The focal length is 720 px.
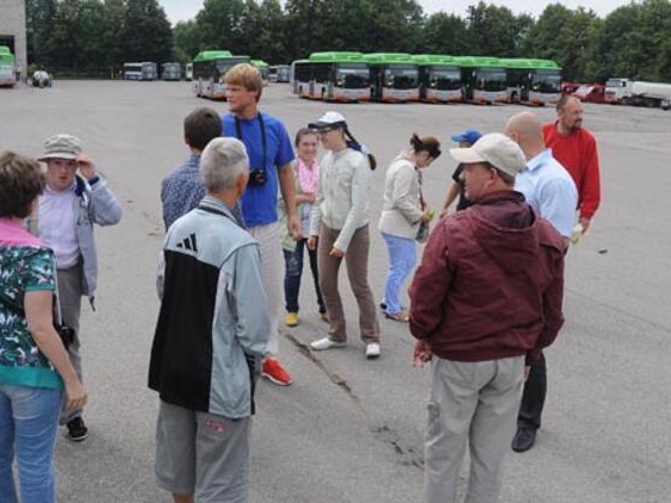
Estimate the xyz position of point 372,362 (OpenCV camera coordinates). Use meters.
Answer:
(0.29, 0.88, 5.72)

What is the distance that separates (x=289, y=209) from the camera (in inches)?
210

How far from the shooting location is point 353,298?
749 centimetres

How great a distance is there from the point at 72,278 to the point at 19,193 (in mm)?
1388

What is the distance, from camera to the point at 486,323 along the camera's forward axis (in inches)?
124

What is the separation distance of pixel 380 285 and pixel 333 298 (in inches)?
84.7

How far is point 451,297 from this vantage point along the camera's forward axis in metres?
3.19

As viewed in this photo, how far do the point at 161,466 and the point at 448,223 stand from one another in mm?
1731

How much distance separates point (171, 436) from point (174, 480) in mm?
212

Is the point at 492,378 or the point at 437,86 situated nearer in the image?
the point at 492,378

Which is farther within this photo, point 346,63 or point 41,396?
point 346,63

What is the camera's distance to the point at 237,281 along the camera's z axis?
9.87 ft

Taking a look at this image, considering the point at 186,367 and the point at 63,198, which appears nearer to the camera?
the point at 186,367

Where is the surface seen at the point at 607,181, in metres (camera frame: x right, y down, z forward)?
(6.17, -1.58, 16.44)

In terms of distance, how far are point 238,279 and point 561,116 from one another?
3844 millimetres

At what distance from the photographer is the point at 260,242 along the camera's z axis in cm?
499

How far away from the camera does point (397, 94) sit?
157ft

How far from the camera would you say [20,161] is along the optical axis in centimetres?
300

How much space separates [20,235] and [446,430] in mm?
2037

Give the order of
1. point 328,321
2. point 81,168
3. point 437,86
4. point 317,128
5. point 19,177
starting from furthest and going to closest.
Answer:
point 437,86
point 328,321
point 317,128
point 81,168
point 19,177

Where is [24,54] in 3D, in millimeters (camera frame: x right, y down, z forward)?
(-31128, -19740, 71795)

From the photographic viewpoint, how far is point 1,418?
313 cm

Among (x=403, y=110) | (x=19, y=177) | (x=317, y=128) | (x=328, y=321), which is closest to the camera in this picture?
(x=19, y=177)
